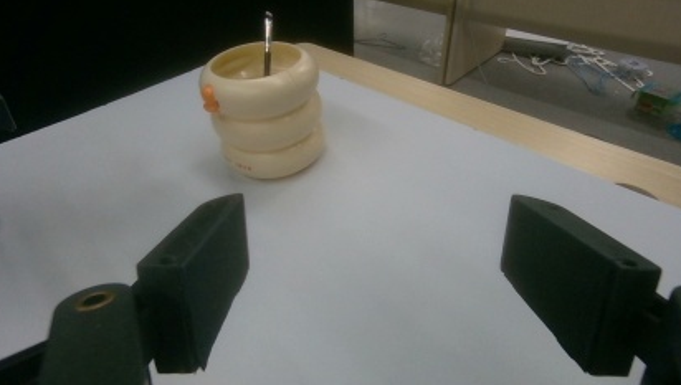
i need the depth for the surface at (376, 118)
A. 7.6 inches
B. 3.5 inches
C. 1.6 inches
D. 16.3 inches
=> D. 16.3 inches
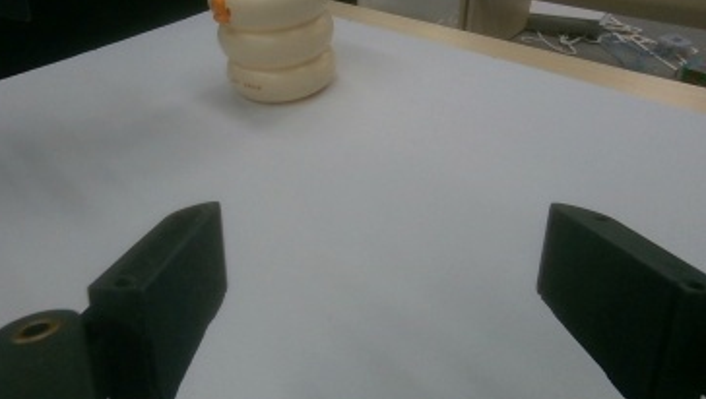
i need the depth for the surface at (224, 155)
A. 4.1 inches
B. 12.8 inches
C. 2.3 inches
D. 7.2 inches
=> B. 12.8 inches
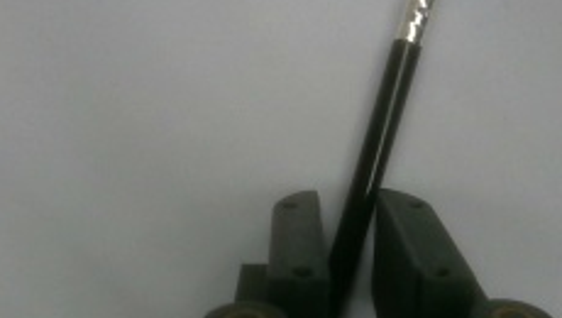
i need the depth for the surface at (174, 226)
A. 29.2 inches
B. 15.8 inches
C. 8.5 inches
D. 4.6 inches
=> D. 4.6 inches
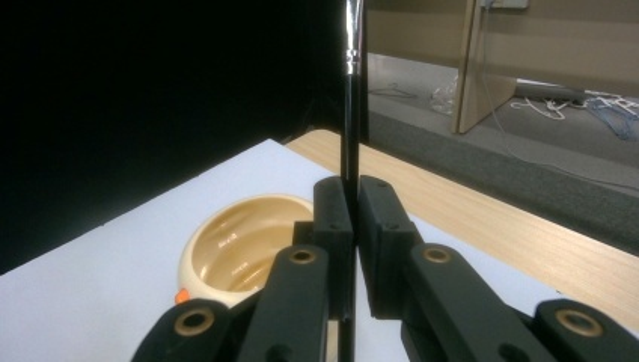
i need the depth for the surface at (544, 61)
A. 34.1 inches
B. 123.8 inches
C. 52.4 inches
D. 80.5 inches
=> C. 52.4 inches
